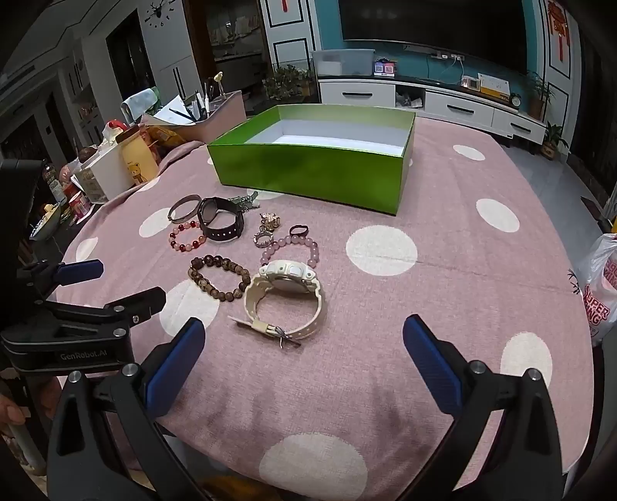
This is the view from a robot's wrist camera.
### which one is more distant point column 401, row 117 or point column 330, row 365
Point column 401, row 117

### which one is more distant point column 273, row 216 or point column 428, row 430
Point column 273, row 216

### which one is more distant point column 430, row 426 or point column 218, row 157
Point column 218, row 157

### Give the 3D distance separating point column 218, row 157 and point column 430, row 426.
39.8 cm

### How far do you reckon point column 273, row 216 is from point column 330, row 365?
17.4 cm

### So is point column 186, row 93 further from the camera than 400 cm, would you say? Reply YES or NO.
NO

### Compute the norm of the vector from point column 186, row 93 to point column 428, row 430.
329.5 cm

